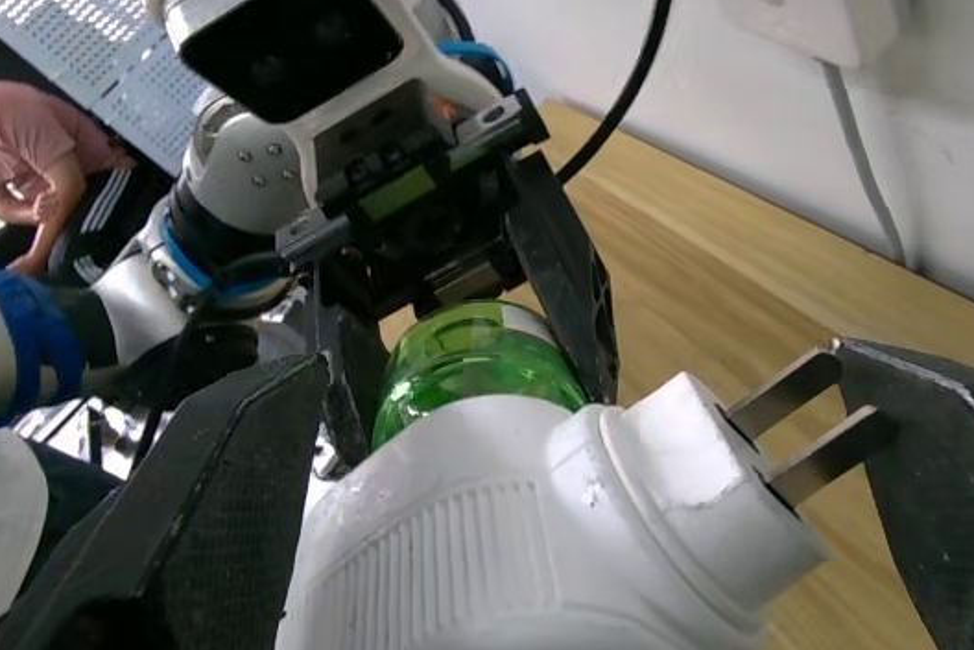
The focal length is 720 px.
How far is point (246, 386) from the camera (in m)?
0.08
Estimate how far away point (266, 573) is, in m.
0.08
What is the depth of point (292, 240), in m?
0.19
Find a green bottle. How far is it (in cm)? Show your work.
Pixel: (467, 333)
Endpoints: (385, 382), (559, 349)
Span in pixels = √((559 - 385)² + (382 - 349)²) = 177 px
Actual span ≈ 3.6 cm
Distance = focal length × actual span / span in pixels = 720 × 3.6 / 177 = 14.6 cm
